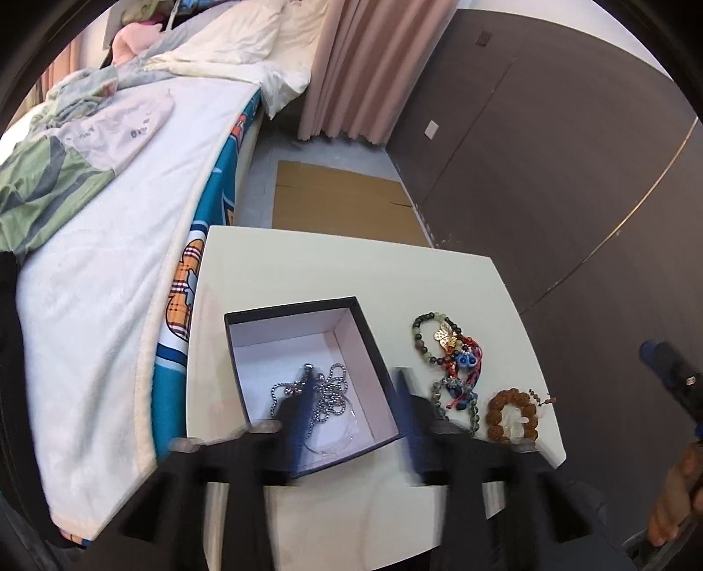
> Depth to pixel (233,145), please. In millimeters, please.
420
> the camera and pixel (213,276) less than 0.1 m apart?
No
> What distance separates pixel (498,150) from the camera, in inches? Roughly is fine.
31
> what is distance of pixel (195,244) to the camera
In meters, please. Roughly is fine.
0.27
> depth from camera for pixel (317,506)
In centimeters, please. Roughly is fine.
17
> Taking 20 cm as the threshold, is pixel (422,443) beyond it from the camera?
No
